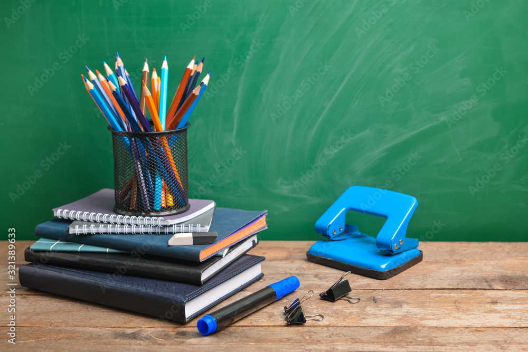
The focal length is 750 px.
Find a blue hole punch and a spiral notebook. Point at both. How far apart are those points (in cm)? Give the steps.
Blue hole punch: pixel (364, 245), depth ≈ 92.1 cm
Spiral notebook: pixel (106, 212), depth ≈ 85.8 cm
Gap across the image ≈ 30.7 cm
Depth gap = 92.1 - 85.8 = 6.3 cm
Total distance = sqrt(gap across the image^2 + depth gap^2) = sqrt(30.7^2 + 6.3^2) = 31.3 cm
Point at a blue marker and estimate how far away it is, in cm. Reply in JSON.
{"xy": [247, 305], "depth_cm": 76.5}
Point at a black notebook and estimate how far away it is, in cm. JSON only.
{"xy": [143, 288], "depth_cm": 77.4}
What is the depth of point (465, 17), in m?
0.927
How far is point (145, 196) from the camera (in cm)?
84.6
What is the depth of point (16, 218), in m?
1.017
